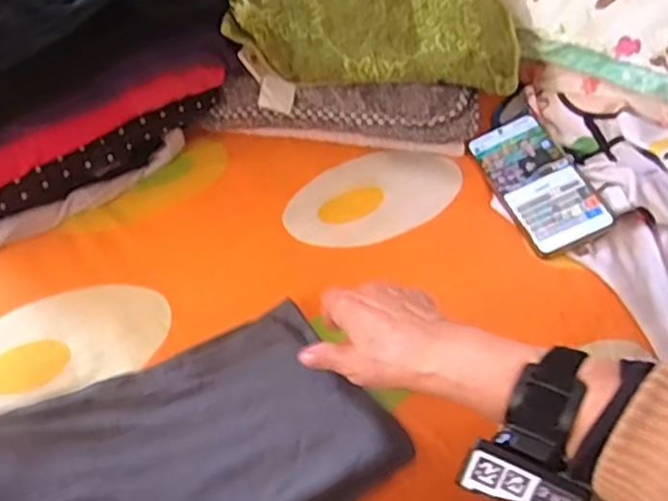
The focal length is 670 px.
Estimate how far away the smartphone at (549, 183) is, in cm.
67.4
